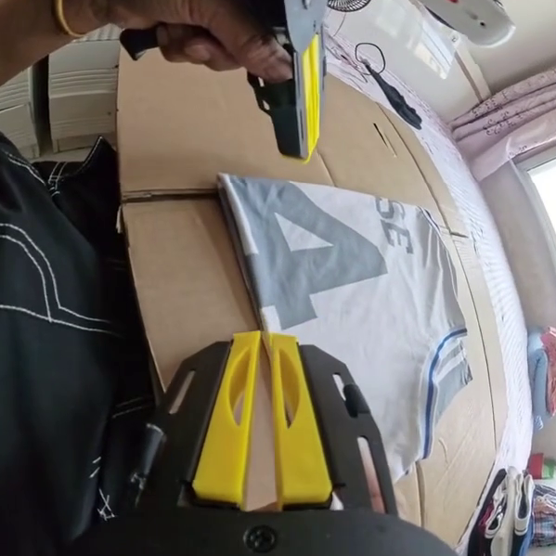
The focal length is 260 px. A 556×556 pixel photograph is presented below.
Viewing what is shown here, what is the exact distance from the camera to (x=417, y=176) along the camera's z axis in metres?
0.917

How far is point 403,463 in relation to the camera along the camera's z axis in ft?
0.974

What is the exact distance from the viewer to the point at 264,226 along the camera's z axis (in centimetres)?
35.7

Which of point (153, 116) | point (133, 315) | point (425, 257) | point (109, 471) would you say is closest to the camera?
point (109, 471)

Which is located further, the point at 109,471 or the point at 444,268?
the point at 444,268

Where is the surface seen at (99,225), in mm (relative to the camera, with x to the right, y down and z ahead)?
(-215, -76, 276)

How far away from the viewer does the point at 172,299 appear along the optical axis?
0.863ft

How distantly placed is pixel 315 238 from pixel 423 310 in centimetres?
29.8

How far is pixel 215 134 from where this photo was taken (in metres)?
0.396

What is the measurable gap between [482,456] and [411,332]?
2.122ft

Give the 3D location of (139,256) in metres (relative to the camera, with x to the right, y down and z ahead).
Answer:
(-0.149, -0.029, 0.262)

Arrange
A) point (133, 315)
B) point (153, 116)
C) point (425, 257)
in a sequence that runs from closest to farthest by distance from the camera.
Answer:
point (133, 315)
point (153, 116)
point (425, 257)

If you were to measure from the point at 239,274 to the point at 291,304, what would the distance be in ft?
0.252

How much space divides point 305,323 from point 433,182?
3.657 feet

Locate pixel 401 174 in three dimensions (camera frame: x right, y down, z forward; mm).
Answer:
(405, -358, 801)

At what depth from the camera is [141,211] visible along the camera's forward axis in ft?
0.926

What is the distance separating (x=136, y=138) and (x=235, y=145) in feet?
0.507

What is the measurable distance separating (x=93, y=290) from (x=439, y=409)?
2.090ft

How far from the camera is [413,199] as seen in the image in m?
0.778

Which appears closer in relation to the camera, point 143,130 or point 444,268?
point 143,130

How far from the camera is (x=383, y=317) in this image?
1.391 ft

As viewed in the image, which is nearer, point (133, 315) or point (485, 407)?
point (133, 315)

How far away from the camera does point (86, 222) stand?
0.266m
